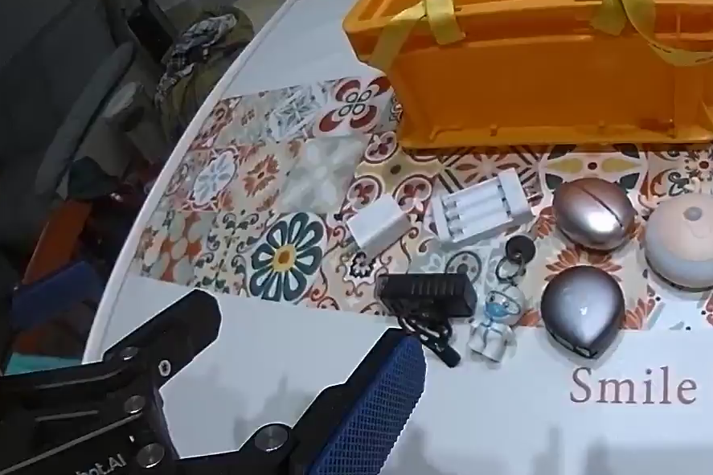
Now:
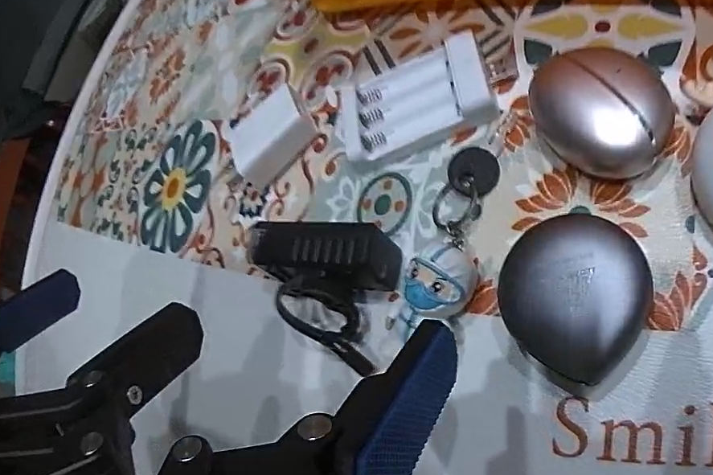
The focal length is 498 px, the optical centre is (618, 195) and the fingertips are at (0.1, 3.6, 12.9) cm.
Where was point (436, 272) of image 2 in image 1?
[505, 296]
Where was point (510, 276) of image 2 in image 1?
[547, 299]
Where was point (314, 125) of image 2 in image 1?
[409, 222]
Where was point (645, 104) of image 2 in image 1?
[618, 210]
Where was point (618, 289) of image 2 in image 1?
[607, 308]
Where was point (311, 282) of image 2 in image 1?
[421, 308]
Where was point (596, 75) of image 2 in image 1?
[590, 194]
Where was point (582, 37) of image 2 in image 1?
[580, 172]
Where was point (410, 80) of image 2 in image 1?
[475, 197]
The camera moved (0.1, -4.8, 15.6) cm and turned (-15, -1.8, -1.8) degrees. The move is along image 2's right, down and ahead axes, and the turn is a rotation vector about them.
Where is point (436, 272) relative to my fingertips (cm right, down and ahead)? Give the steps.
Match in image 1: (505, 296)
Lens distortion: small
With the camera's turn undone = (505, 296) rotated by (15, 1.8, 1.8) degrees = (522, 161)
Parallax in y = 161 − 272 = -111 px
Pixels from centre = 161 − 195 = -34 px
Depth = (focal length × move down − pixels from centre × move ahead) ÷ parallax = (498 × (-4.8) − (-34) × 15.6) ÷ (-111) = (-2390.4 − (-530.4)) ÷ (-111) = -1860 ÷ (-111) = 16.8 cm
Right of the camera ≈ -6.5 cm
Down from the camera ≈ 2.7 cm
Offset = (right, down, depth) − fingertips = (-6.5, 2.7, 16.8) − (0.1, 3.6, 12.9) = (-6.6, -0.9, 3.9) cm
Would closing now pinch that exact spot? no
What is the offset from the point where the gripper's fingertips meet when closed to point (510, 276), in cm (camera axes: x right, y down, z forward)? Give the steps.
Match in image 1: (547, 299)
Lens distortion: small
With the camera's turn undone = (547, 299) rotated by (15, 1.8, 1.8) degrees = (563, 165)
Parallax in y = 165 − 276 = -111 px
Pixels from centre = 165 − 195 = -30 px
Depth = (focal length × move down − pixels from centre × move ahead) ÷ parallax = (498 × (-4.8) − (-30) × 15.6) ÷ (-111) = (-2390.4 − (-468)) ÷ (-111) = -1922.4 ÷ (-111) = 17.3 cm
Right of the camera ≈ -3.9 cm
Down from the camera ≈ 2.9 cm
Offset = (right, down, depth) − fingertips = (-3.9, 2.9, 17.3) − (0.1, 3.6, 12.9) = (-4.0, -0.7, 4.4) cm
Would closing now pinch that exact spot? no
